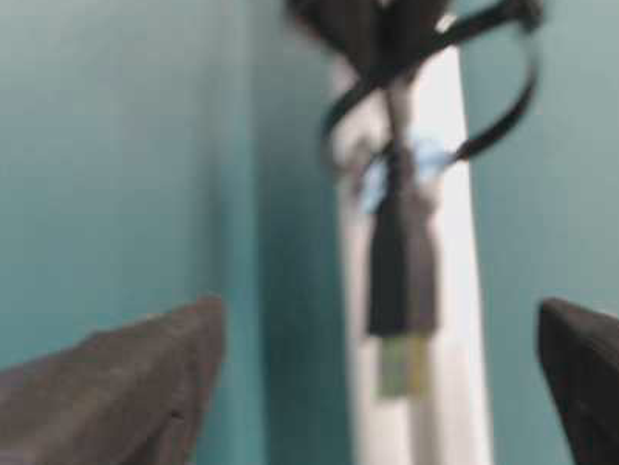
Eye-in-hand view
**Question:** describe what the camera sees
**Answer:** A blurry view of a dark, narrow part with a looped black cable and a small green-yellow piece at its lower end, in front of a pale strip on a teal background, with dark gripper fingers at both sides.

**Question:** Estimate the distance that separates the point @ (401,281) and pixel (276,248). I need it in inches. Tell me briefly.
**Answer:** Around 3.0in.

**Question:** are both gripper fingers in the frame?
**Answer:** Yes, one on each side.

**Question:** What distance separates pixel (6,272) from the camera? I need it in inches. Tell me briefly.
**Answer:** 10.1in from the camera.

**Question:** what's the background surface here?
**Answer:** It's a teal surface with a pale vertical strip running down it.

